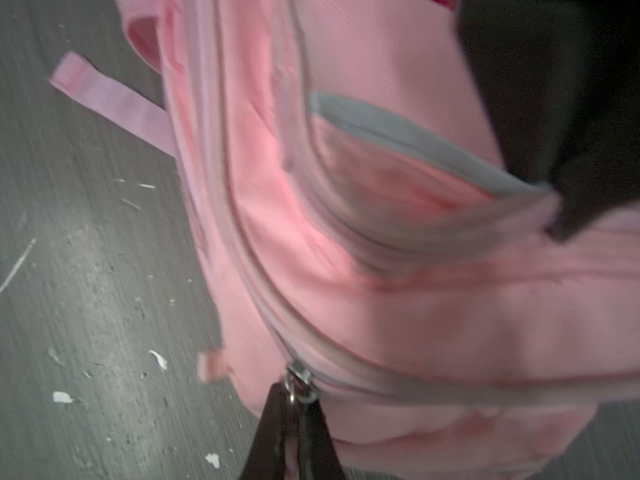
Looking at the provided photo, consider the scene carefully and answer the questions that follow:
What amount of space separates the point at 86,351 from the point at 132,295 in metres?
0.043

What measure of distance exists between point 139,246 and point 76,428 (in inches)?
4.60

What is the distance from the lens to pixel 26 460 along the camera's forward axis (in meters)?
0.150

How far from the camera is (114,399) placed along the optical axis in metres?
0.166

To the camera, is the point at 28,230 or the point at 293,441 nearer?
the point at 293,441

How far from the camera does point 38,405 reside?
154mm

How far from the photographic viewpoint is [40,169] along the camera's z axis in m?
0.164

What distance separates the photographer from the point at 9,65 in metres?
0.163

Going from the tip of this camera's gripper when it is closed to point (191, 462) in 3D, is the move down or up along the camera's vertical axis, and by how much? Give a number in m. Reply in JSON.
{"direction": "down", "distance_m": 0.093}

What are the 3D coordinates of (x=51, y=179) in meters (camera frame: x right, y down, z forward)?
(-0.182, -0.039, 0.165)

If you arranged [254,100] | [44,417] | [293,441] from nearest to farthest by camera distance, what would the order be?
1. [293,441]
2. [254,100]
3. [44,417]

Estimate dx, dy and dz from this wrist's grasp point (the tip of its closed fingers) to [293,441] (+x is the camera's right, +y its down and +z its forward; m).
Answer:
(0.004, -0.002, -0.024)

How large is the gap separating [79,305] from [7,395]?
6.4cm

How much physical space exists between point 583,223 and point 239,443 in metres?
0.217

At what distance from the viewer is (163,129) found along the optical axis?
0.186 metres

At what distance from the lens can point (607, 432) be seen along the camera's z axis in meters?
0.279

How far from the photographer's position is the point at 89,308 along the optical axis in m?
0.166

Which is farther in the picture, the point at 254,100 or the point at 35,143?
the point at 35,143

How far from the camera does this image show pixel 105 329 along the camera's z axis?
16.8cm

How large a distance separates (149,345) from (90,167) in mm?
123

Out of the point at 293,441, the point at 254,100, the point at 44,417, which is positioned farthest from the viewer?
the point at 44,417

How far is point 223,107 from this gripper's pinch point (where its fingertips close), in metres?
0.101

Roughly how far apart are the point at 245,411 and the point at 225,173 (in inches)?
6.62

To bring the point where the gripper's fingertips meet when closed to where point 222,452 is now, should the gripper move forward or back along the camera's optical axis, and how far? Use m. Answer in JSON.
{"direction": "forward", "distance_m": 0.089}

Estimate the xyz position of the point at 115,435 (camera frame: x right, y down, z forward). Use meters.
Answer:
(-0.136, 0.121, 0.165)

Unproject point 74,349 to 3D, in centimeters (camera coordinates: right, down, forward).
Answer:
(-16.2, 6.8, 16.2)

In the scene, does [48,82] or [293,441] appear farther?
[48,82]
